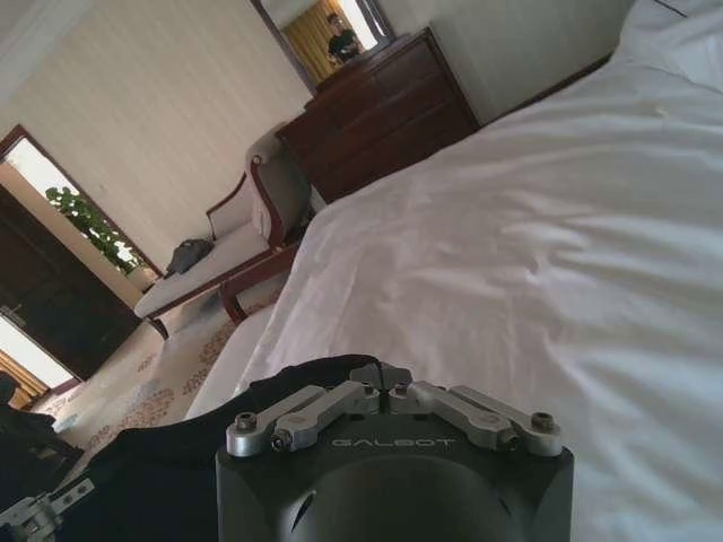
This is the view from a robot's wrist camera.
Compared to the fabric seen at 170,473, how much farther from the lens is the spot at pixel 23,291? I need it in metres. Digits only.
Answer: 3.67
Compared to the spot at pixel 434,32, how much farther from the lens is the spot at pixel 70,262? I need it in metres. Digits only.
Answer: 1.62
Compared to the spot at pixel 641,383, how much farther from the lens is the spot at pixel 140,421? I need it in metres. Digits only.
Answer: 2.28
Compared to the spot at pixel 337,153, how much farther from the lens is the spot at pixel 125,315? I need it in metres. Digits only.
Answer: 1.84
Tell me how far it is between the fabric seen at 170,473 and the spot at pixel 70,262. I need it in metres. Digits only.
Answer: 4.93
